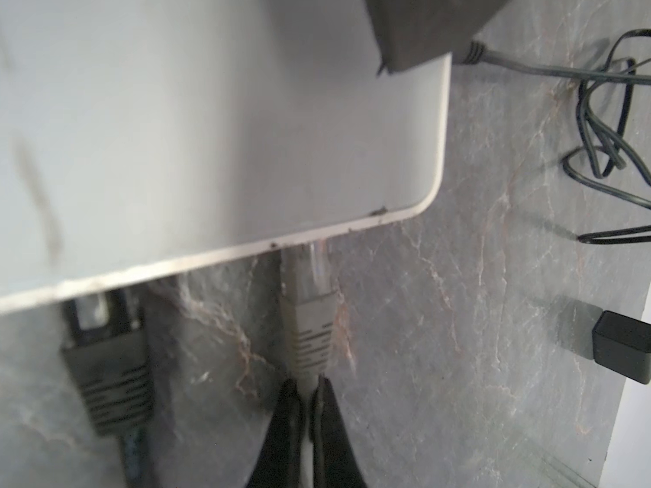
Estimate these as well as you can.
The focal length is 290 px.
how far is it the darker plug located at (x=109, y=367) to the grey plug located at (x=308, y=335)
A. 20.3 cm
B. 4.6 cm
C. 9.6 cm
B
Tell me the distance between point (x=471, y=61) and point (x=213, y=293).
A. 28.9 cm
B. 11.5 cm
C. 18.3 cm
D. 7.3 cm
B
How far is the grey plug located at (x=308, y=335) from me, looking through this camera?
A. 35.6 cm
B. 21.4 cm
C. 12.9 cm
D. 7.8 cm
D
Less than 10 cm from the camera: is that where the darker plug located at (x=109, y=367) is?
A. Yes
B. No
A
